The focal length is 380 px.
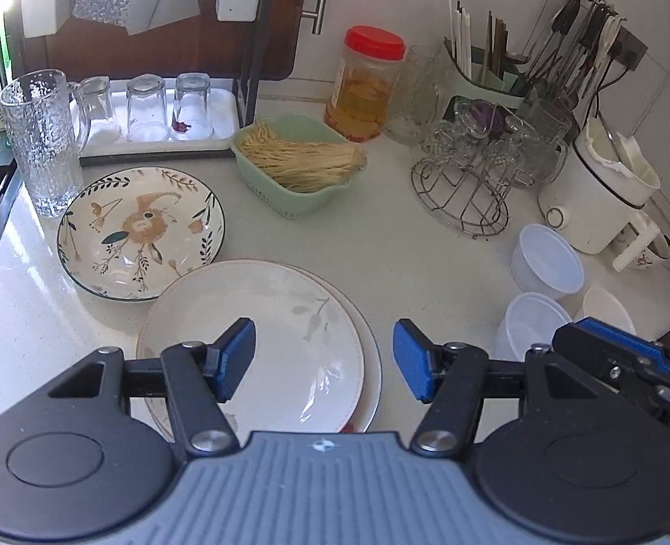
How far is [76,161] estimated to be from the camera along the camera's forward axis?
1.147 ft

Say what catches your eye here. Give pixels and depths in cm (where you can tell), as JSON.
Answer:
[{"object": "wire glass rack", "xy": [475, 177]}, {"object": "flower-patterned plate", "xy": [142, 234], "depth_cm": 37.5}, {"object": "red-lidded jar", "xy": [367, 80], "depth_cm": 51.0}, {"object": "white cooker", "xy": [603, 193], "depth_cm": 47.8}, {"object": "tall glass jug", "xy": [45, 142]}]

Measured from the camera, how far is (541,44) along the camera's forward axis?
1.797 feet

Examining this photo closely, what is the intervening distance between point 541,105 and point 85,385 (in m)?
0.724

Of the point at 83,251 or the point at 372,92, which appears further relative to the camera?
the point at 372,92

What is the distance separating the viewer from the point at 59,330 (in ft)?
0.961

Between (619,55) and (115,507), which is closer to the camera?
(115,507)

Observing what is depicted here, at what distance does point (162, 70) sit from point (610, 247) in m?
0.829

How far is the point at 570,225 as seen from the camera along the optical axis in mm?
548

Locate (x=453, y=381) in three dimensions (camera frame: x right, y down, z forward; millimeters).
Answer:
(28, 26, 85)

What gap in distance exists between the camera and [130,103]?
41.5 centimetres

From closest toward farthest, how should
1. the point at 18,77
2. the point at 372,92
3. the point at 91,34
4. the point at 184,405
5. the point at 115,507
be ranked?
the point at 115,507, the point at 184,405, the point at 18,77, the point at 91,34, the point at 372,92

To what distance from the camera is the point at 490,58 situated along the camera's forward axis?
0.539 metres

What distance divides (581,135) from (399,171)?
319 mm

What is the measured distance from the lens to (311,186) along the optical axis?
1.381 ft

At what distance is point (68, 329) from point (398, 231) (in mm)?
397

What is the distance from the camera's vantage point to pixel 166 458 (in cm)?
5.4

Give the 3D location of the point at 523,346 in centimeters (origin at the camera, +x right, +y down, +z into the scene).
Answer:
(22.8, 9.3, 42.0)
